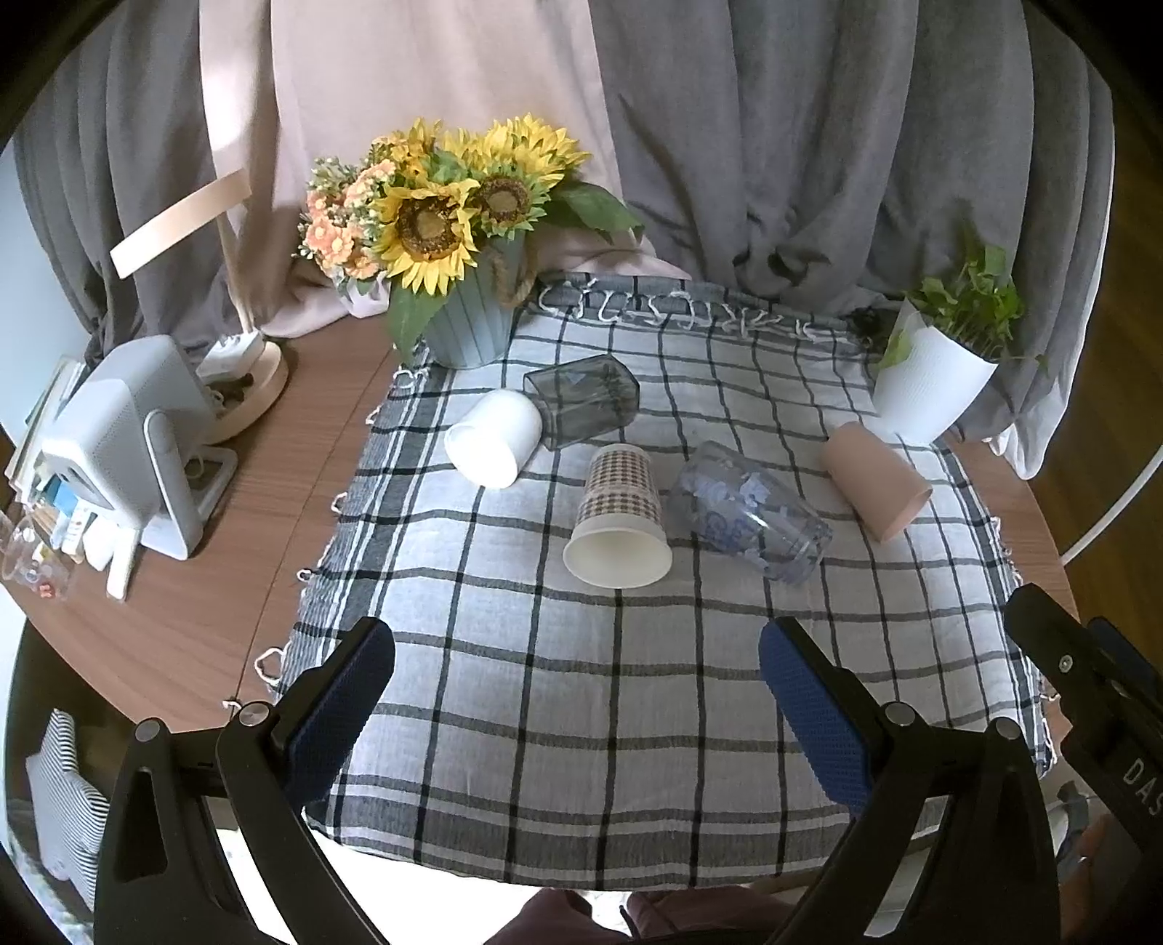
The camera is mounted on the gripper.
Input: If you faced the camera, which of your ears, right or left, would be farther from the white plant pot seen at (931, 386)?
Output: right
Input: Is the list [the pink cup seen at (876, 480), the white cup seen at (495, 448)] already sorted by image x from largest to smallest, with x growing rightward?
Output: yes
Input: If a robot misplaced the white cup seen at (495, 448) onto the pink cup seen at (876, 480)'s location, which direction in the image fixes it, right or left?
Output: left
